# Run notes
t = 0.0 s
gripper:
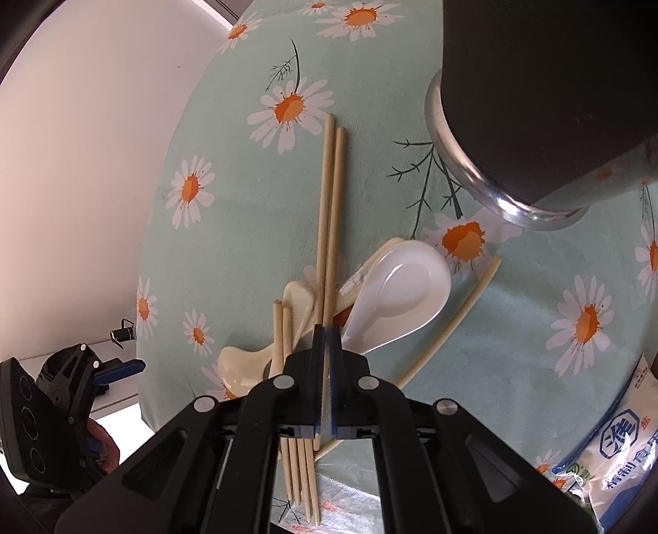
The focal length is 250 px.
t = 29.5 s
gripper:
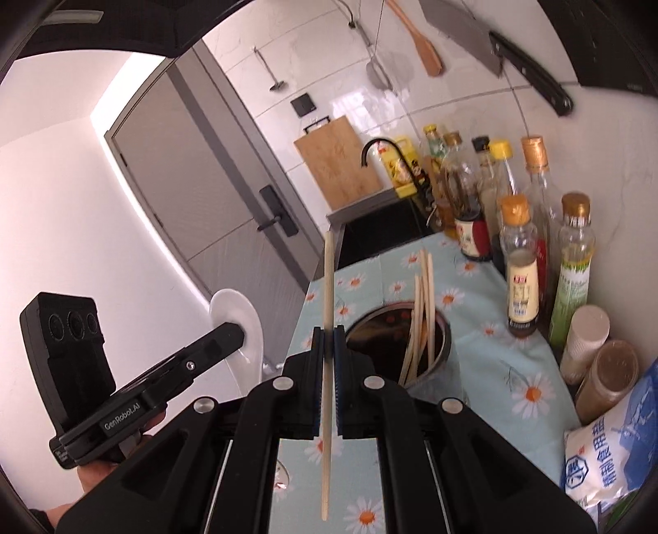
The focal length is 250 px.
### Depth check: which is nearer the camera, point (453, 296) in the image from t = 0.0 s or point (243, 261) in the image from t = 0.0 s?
point (453, 296) in the image from t = 0.0 s

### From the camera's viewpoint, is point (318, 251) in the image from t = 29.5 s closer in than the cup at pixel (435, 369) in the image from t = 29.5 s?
no

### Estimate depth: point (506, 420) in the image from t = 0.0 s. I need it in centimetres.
10.4

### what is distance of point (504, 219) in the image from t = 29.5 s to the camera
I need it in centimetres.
22.2

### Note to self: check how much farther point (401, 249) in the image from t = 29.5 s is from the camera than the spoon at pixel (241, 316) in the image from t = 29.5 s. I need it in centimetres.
51.7

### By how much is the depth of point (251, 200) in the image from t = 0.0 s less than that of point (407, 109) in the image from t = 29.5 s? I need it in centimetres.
67.0

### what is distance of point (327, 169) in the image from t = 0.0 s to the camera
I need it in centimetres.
13.3

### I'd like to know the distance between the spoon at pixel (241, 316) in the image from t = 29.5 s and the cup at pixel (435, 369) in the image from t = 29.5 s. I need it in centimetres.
14.2

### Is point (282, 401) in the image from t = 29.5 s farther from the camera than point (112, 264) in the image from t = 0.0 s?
no

